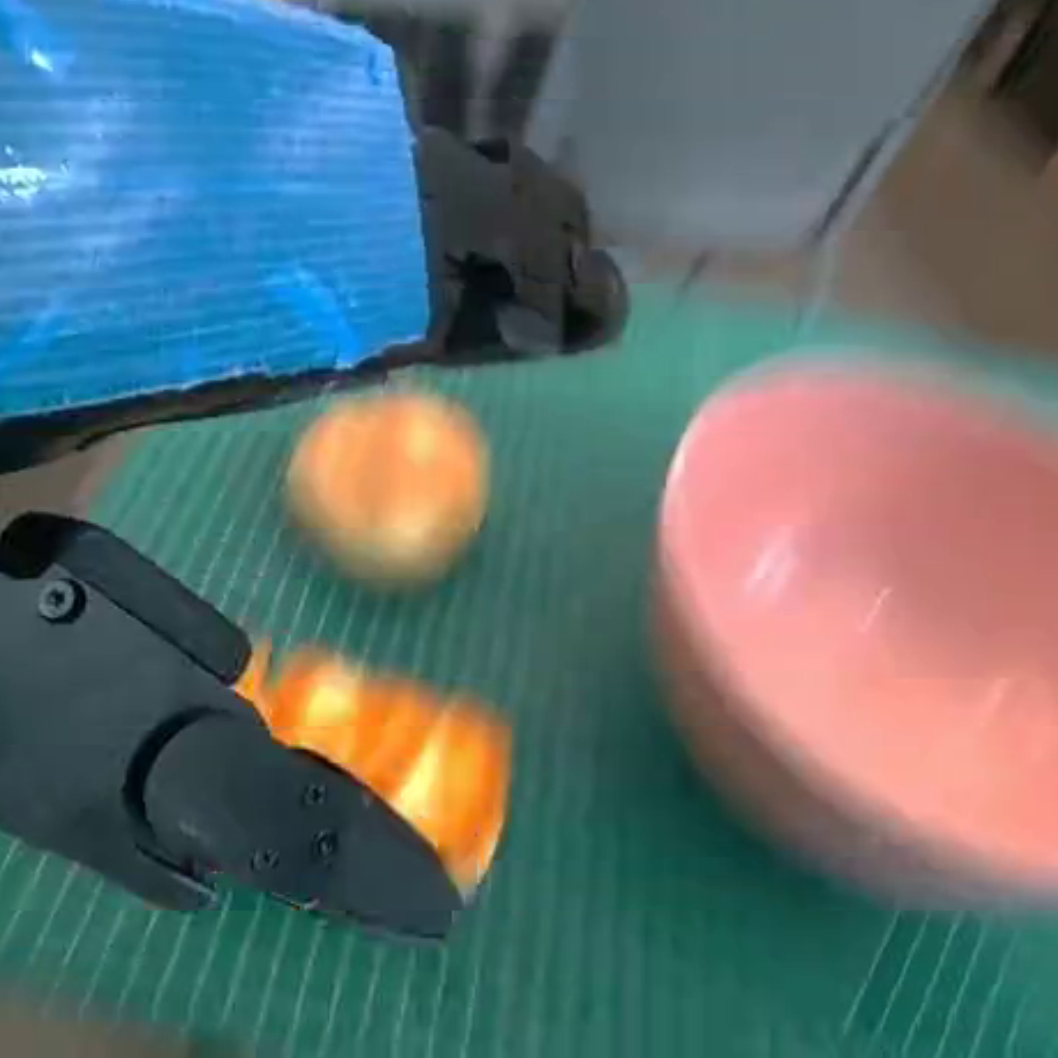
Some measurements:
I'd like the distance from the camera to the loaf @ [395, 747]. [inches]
10.3 inches
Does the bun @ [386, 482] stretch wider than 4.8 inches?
no
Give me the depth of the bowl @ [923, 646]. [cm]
34.7 centimetres
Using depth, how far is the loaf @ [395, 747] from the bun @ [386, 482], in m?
0.105 metres
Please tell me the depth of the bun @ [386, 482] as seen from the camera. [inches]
13.0 inches
